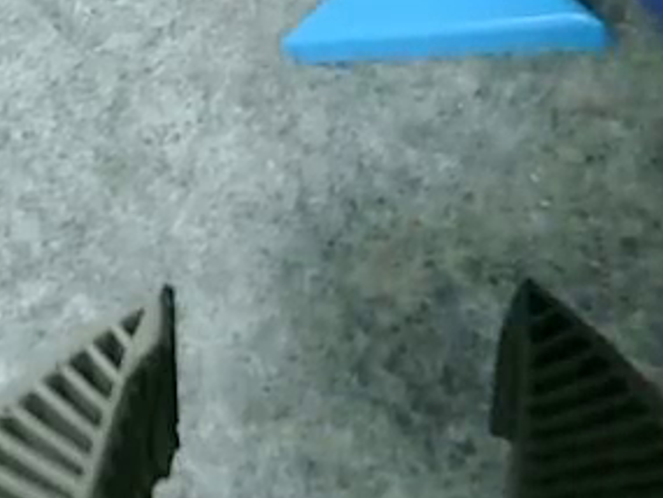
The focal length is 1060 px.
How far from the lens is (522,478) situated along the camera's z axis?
0.338ft

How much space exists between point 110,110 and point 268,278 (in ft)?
0.121

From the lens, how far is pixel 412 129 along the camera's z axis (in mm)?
148

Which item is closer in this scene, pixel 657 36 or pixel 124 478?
pixel 124 478

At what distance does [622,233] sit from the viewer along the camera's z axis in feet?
0.458

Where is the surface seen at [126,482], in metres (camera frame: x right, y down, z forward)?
(-0.019, 0.022, 0.102)

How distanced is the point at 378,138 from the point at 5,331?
0.063 meters

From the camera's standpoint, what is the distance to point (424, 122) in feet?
0.484

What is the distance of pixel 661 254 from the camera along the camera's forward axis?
5.45 inches

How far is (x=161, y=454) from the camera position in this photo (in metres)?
0.118

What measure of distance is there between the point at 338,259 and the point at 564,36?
0.140 feet

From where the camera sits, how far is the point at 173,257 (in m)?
0.153

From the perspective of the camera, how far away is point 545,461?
0.105 metres

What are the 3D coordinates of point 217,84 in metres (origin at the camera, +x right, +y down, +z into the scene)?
(-0.017, -0.024, 0.156)

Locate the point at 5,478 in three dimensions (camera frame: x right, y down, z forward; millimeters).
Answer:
(-28, 20, 93)

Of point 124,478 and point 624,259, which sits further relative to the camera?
point 624,259

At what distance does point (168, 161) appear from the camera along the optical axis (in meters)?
0.156

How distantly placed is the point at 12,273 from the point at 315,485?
55 mm

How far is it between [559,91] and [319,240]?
0.038 metres

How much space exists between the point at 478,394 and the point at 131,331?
4.8 centimetres
